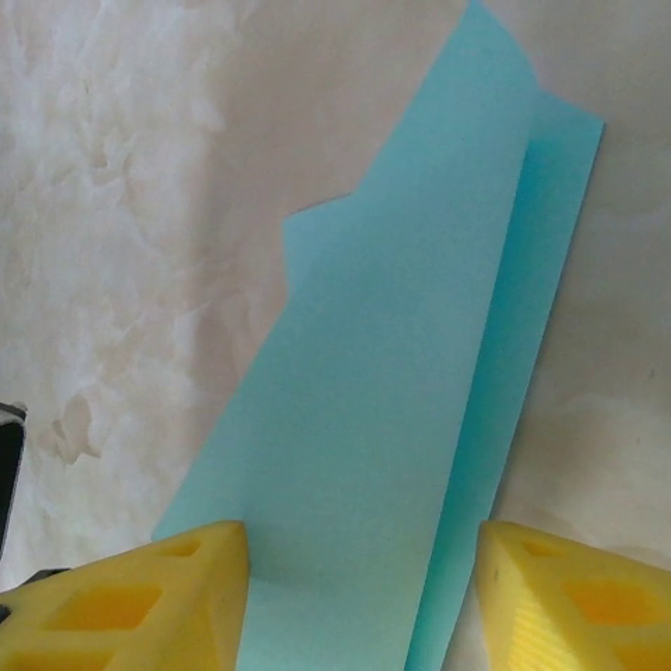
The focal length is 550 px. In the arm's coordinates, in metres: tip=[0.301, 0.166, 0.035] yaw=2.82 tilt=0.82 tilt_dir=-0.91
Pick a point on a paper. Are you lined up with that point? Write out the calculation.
Paper: at (401, 364)
Where the gripper would land if lowered vertically: (363, 549)
Gap right in the image ≈ 0.005 m
Gap up in the image ≈ 0.031 m
Image right, in the arm's axes = (cos(yaw), sin(yaw)) = (cos(2.82), sin(2.82)) = (-0.949, 0.316)
Image up, in the arm's axes = (-sin(yaw), cos(yaw)) = (-0.316, -0.949)
Move = gap right · image right + gap up · image up = 0.005 · (-0.949, 0.316) + 0.031 · (-0.316, -0.949) = (-0.015, -0.028) m
Goal = tip + move = (0.301, 0.166) + (-0.015, -0.028) = (0.286, 0.138) m
Distance to move = √((-0.015)² + (-0.028)²) = 0.032 m
Lined up (within 0.02 m)? 0.032 ≥ 0.02, so no
